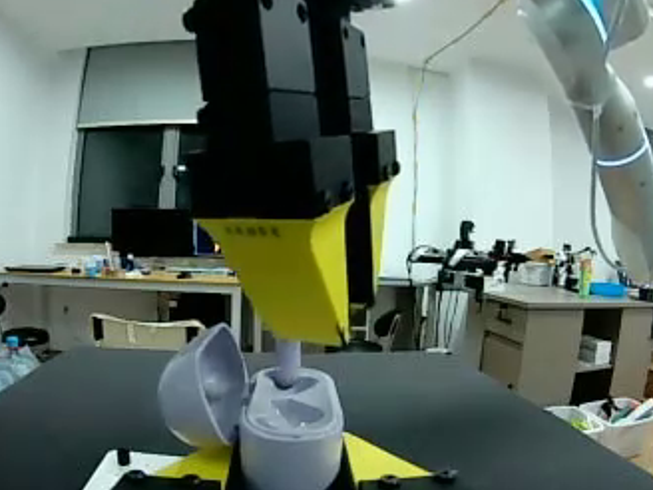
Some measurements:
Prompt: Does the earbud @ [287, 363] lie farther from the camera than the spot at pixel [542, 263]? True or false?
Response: False.

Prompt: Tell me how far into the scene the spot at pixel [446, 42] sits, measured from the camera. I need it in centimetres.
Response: 274.9

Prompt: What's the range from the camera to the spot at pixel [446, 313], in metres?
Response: 2.454

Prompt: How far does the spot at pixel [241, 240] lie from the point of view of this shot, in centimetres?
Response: 8.0

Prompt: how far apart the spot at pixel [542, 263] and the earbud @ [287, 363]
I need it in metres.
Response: 2.745

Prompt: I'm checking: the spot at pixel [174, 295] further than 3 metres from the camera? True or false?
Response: False.

